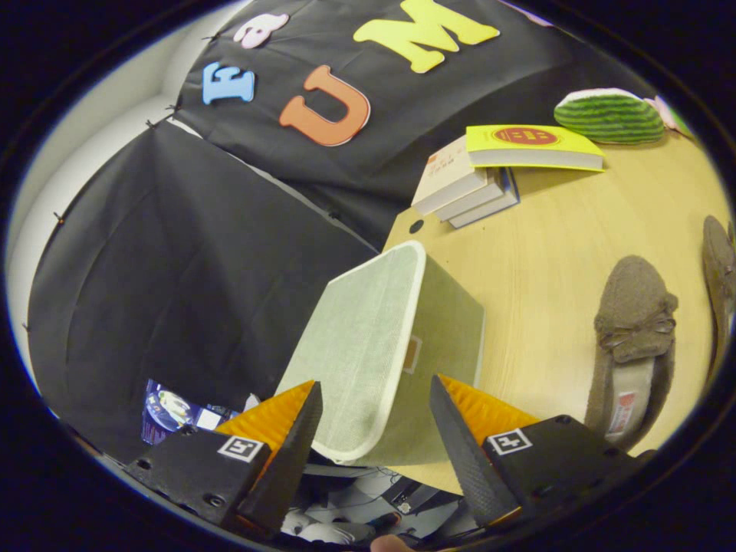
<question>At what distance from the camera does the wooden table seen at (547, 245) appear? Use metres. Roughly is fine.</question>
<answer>0.31 metres</answer>
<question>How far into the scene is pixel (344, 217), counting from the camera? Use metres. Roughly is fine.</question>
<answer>1.09 metres</answer>
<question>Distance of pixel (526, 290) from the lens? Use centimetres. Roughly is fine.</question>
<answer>30 centimetres</answer>
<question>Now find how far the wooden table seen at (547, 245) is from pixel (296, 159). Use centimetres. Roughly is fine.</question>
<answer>91 centimetres</answer>
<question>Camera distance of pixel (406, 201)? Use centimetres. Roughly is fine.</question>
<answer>90 centimetres</answer>
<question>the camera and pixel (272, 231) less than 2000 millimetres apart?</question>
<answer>yes</answer>
